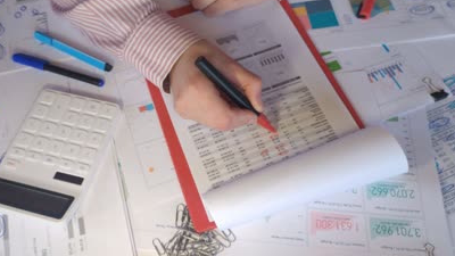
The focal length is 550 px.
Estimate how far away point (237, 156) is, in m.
0.697
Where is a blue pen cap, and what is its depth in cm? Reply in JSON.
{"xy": [30, 60], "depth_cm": 79.2}
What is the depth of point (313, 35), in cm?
80.4
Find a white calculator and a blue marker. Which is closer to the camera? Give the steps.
White calculator: pixel (54, 156), depth: about 70.6 cm
Blue marker: pixel (55, 68), depth: about 78.4 cm
Comparison: 70.6 < 78.4
Answer: white calculator
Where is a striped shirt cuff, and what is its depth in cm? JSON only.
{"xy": [157, 47], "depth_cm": 75.4}
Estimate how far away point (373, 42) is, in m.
0.793
